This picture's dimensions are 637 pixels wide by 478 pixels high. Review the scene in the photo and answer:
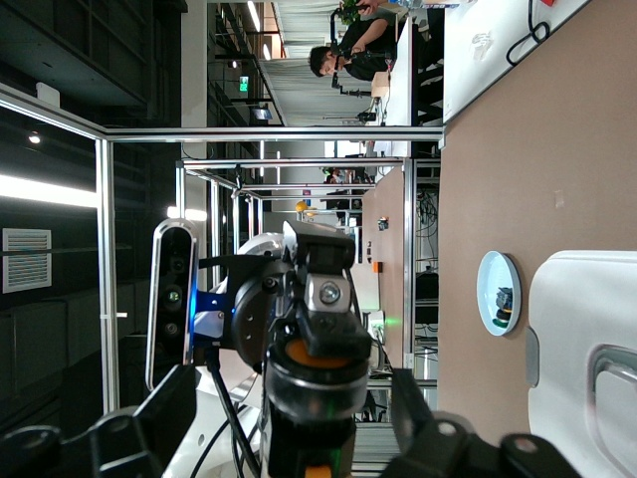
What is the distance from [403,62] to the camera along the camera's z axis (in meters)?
2.360

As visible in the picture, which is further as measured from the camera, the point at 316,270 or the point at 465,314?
the point at 465,314

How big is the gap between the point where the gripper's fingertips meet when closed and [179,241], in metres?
0.125

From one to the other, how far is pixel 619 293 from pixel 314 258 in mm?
272

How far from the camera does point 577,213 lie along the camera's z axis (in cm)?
59.0

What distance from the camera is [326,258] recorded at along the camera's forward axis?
0.535 feet

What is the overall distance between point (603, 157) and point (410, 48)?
1951mm

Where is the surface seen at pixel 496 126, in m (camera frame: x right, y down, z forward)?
(0.407, -0.264, 0.890)

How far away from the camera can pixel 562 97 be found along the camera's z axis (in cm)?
63.4

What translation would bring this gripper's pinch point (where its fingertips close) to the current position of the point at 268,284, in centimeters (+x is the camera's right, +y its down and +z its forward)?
(-2.4, -3.1, 8.8)

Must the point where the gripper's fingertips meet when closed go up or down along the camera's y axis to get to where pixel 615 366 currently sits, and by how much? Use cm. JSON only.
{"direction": "down", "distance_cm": 4.0}

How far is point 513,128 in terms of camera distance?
80.6cm

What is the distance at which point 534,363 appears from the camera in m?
0.420

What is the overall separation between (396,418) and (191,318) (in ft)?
0.523

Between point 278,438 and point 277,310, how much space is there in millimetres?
64

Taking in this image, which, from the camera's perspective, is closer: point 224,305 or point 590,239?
point 224,305

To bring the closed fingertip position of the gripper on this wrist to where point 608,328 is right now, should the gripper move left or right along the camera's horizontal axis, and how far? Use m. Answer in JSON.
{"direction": "right", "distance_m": 0.243}

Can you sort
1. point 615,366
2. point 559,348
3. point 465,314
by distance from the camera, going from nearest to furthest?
point 615,366
point 559,348
point 465,314

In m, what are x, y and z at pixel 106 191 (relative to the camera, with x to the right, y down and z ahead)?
(-0.762, -0.174, 1.357)

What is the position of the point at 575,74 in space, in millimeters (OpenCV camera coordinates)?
(402, -263, 602)

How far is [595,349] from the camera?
0.324 m

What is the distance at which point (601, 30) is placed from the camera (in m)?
0.547

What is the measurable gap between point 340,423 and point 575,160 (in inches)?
24.72

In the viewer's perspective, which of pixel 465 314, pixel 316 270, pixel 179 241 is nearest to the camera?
pixel 316 270

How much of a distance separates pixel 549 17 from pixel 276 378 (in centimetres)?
81.0

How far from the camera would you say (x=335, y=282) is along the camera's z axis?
156 millimetres

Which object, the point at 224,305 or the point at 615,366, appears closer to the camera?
the point at 224,305
